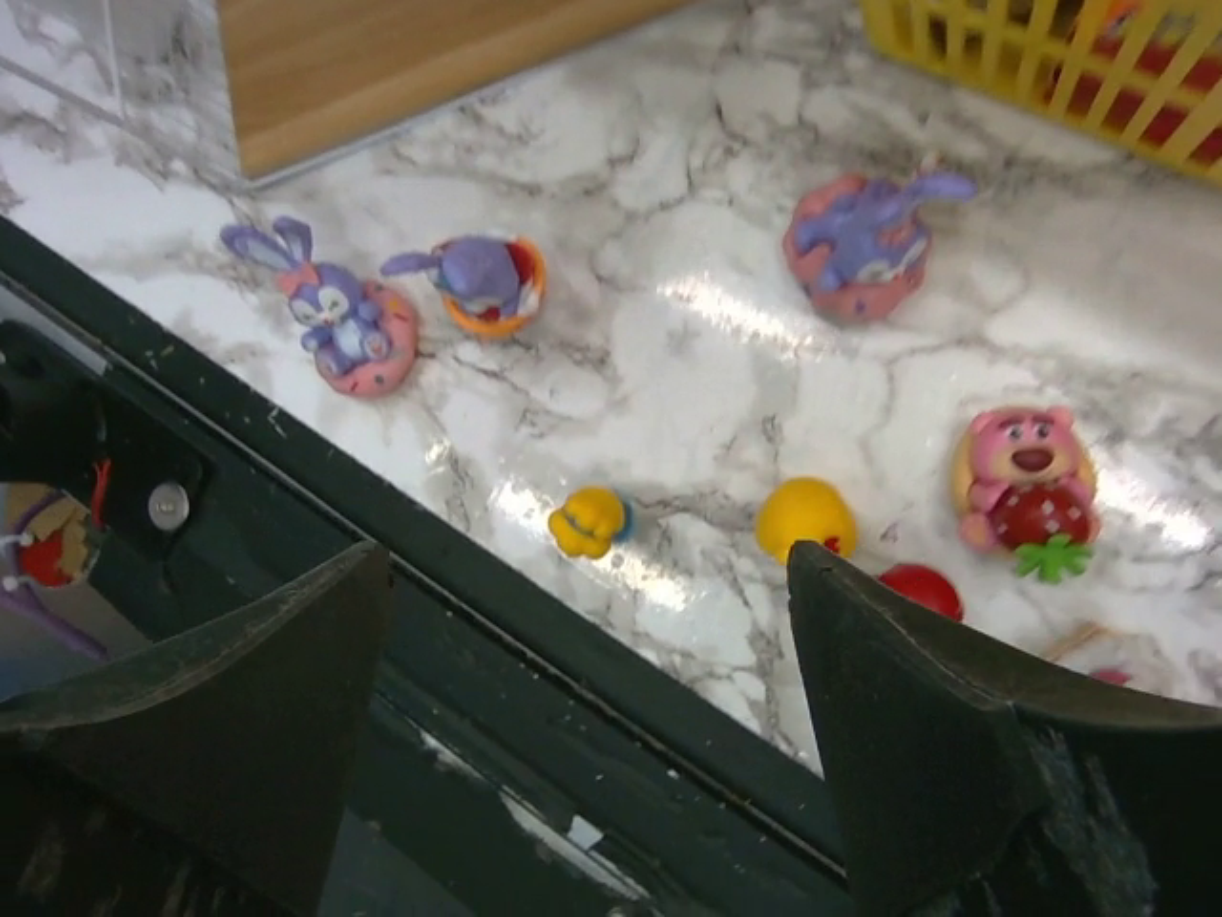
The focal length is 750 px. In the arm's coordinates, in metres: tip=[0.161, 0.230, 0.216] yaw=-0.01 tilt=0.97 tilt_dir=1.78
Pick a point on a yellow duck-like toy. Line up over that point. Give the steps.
Yellow duck-like toy: at (804, 511)
Where the gripper would land: (742, 533)
Error right in the picture ≈ 0.032 m
Error up in the picture ≈ 0.010 m
Picture right, in the arm's axes = (cos(yaw), sin(yaw)) = (cos(-0.01), sin(-0.01)) = (1.000, -0.010)
Picture up, in the arm's axes = (-sin(yaw), cos(yaw)) = (0.010, 1.000)
Move = error right × picture right + error up × picture up = 0.032 × (1.000, -0.010) + 0.010 × (0.010, 1.000) = (0.032, 0.010) m
Goal = tip + move = (0.161, 0.230) + (0.032, 0.010) = (0.193, 0.240) m
Distance to move = √(0.032² + 0.010²) = 0.034 m
Lined up already (within 0.02 m)? 0.034 ≥ 0.02, so no
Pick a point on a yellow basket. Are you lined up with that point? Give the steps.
Yellow basket: at (1127, 71)
Where the gripper would land: (742, 533)
Error right in the picture ≈ 0.141 m
Error up in the picture ≈ 0.152 m
Picture right, in the arm's axes = (cos(yaw), sin(yaw)) = (cos(-0.01), sin(-0.01)) = (1.000, -0.010)
Picture up, in the arm's axes = (-sin(yaw), cos(yaw)) = (0.010, 1.000)
Move = error right × picture right + error up × picture up = 0.141 × (1.000, -0.010) + 0.152 × (0.010, 1.000) = (0.143, 0.151) m
Goal = tip + move = (0.161, 0.230) + (0.143, 0.151) = (0.304, 0.381) m
Distance to move = √(0.143² + 0.151²) = 0.208 m
Lined up (within 0.02 m)? 0.208 ≥ 0.02, so no
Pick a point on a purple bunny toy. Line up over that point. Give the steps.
Purple bunny toy: at (871, 230)
Where the gripper would land: (742, 533)
Error right in the picture ≈ 0.060 m
Error up in the picture ≈ 0.114 m
Picture right, in the arm's axes = (cos(yaw), sin(yaw)) = (cos(-0.01), sin(-0.01)) = (1.000, -0.010)
Picture up, in the arm's axes = (-sin(yaw), cos(yaw)) = (0.010, 1.000)
Move = error right × picture right + error up × picture up = 0.060 × (1.000, -0.010) + 0.114 × (0.010, 1.000) = (0.061, 0.113) m
Goal = tip + move = (0.161, 0.230) + (0.061, 0.113) = (0.222, 0.343) m
Distance to move = √(0.061² + 0.113²) = 0.128 m
Lined up already (within 0.02 m)? 0.128 ≥ 0.02, so no
